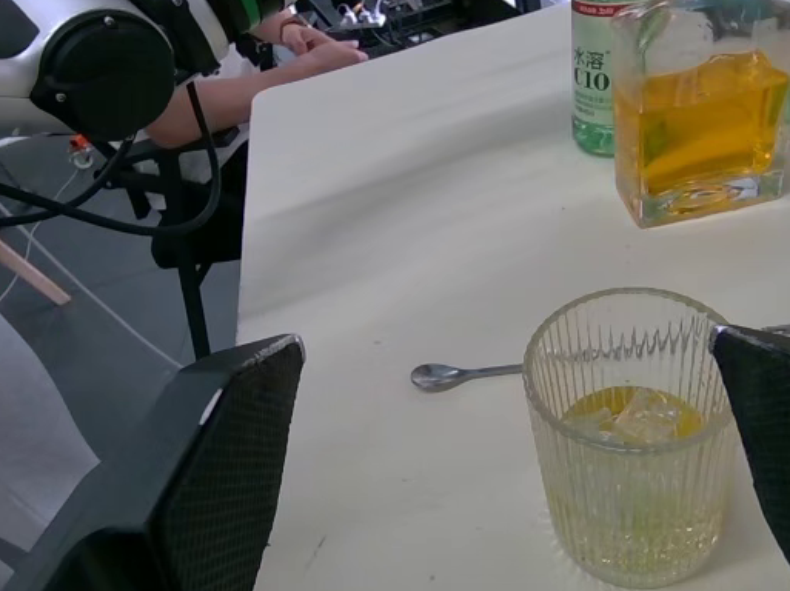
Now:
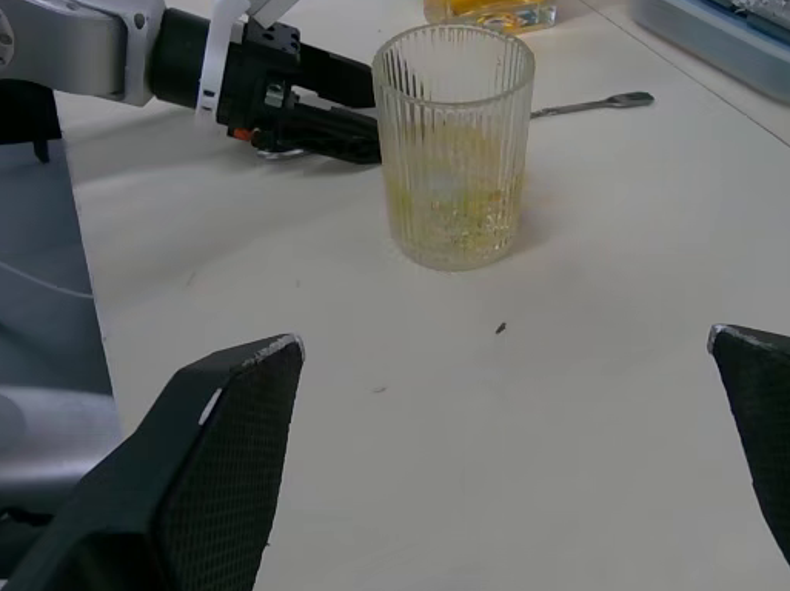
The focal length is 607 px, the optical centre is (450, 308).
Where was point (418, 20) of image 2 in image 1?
[608, 194]
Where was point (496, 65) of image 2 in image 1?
[697, 337]
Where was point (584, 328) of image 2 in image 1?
out of view
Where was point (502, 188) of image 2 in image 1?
[699, 512]
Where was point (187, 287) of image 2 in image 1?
[308, 561]
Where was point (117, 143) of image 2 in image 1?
hidden
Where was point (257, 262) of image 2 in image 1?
[388, 536]
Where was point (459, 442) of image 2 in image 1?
out of view
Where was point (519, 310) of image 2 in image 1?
out of view
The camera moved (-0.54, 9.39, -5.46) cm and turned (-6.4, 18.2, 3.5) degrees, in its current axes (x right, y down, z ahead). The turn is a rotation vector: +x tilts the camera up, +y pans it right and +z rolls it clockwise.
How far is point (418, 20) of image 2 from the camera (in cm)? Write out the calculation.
In image 1: (608, 194)
Lens distortion: small
With the camera's turn undone = (608, 194) rotated by (6.4, -18.2, -3.5) degrees = (404, 122)
Parallax in y = 122 - 20 = 102 px
Pixels from centre = 122 - 308 = -186 px
Depth = (focal length * move down - pixels from centre * move ahead) / parallax = (607 * 9.39 - (-186) * (-5.46)) / 102 = (5699.73 - 1015.56) / 102 = 4684.17 / 102 = 45.9 cm
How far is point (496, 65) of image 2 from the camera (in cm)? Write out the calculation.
In image 1: (697, 337)
Lens distortion: small
With the camera's turn undone = (697, 337) rotated by (6.4, -18.2, -3.5) degrees = (491, 261)
Parallax in y = 261 - 65 = 196 px
Pixels from centre = 261 - 308 = -47 px
Depth = (focal length * move down - pixels from centre * move ahead) / parallax = (607 * 9.39 - (-47) * (-5.46)) / 196 = (5699.73 - 256.62) / 196 = 5443.11 / 196 = 27.8 cm
